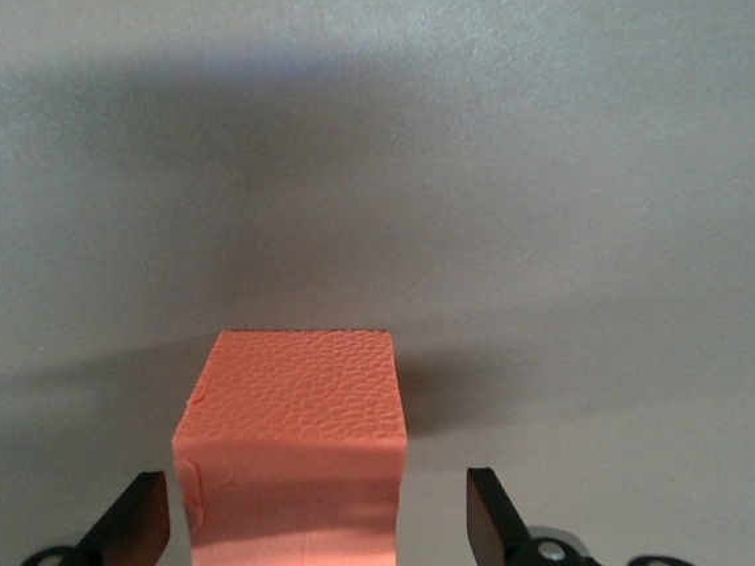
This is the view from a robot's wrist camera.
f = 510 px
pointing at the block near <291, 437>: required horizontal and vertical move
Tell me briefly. Needs 0.5 cm to the left and 2.6 cm up to point at the block near <291, 437>.
